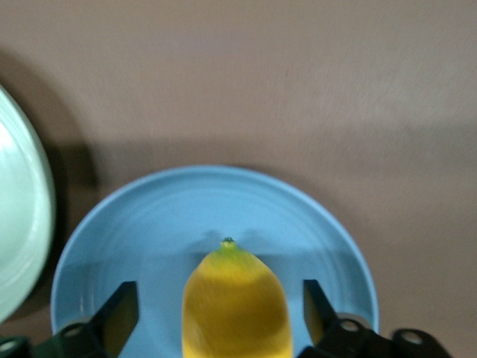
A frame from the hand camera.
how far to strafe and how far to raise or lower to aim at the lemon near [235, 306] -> 0.8 centimeters right and 0.1 centimeters down
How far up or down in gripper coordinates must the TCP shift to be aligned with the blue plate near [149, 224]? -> 2.7 centimeters up
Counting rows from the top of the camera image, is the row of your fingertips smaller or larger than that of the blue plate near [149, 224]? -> larger
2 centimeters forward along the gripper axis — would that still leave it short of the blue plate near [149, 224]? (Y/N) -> Y
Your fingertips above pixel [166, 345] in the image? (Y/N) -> Y
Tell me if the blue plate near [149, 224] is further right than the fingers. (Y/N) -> N
